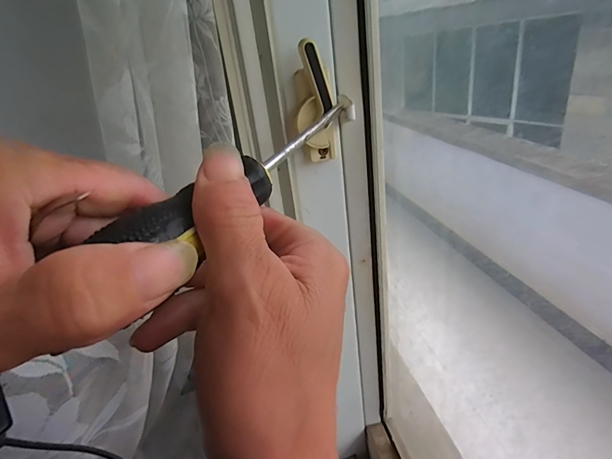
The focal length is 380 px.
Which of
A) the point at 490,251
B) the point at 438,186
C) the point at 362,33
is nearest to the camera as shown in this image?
the point at 362,33

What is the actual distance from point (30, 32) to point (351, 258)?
14.16 inches

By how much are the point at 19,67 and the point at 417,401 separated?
0.603 metres

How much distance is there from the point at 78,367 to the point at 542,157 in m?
2.062

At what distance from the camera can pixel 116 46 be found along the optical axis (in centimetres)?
43.2

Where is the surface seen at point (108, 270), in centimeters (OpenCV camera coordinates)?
(-5.7, 1.2, 11.0)

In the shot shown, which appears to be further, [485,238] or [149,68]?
[485,238]

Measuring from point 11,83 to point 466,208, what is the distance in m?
2.586

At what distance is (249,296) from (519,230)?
2430 millimetres

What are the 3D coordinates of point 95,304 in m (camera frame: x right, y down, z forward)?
(-0.059, 0.021, 0.106)

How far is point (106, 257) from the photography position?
11.1 centimetres

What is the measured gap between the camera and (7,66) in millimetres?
351

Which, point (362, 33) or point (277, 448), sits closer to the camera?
point (277, 448)

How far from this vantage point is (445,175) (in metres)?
2.692

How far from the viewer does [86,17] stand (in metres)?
0.394

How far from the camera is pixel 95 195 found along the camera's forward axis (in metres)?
0.140

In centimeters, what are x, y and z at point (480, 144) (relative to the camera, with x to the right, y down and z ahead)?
(109.1, -53.2, 235.6)

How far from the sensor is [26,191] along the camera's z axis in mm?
121

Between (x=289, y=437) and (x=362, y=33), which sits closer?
(x=289, y=437)

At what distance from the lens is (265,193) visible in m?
0.182

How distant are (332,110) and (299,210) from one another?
8.4cm

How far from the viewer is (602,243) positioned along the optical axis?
1.676 meters

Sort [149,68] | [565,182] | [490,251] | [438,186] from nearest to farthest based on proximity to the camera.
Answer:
[149,68] < [565,182] < [490,251] < [438,186]
